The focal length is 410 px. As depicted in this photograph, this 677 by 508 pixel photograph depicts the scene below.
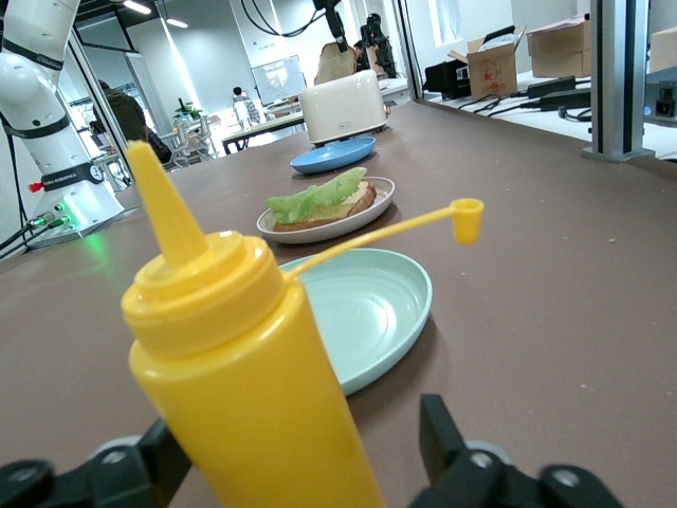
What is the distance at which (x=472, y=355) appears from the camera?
259 mm

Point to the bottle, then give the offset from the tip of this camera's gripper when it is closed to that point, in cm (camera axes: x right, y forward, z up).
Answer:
(243, 350), offset (-1.0, -7.8, 4.0)

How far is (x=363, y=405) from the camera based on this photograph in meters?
0.245

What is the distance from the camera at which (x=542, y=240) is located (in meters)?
0.366

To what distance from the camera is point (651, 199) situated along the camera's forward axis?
380mm

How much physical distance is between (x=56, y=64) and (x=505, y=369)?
1.110m

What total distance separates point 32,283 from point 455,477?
0.822 m

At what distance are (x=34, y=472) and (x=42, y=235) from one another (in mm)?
1069

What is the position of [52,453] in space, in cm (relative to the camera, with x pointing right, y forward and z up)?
(-20.1, 28.3, -13.8)

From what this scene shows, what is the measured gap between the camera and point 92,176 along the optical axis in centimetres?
98.5

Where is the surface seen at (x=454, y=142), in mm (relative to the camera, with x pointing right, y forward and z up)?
(220, 796, 221)

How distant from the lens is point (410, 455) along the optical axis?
0.676 ft

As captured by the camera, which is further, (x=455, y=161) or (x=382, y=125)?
(x=382, y=125)

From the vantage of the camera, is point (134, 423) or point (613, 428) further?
point (134, 423)

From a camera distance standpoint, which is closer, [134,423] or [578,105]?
[134,423]

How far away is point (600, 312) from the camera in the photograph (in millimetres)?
263

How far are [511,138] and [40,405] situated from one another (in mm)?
745

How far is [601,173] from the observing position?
465mm
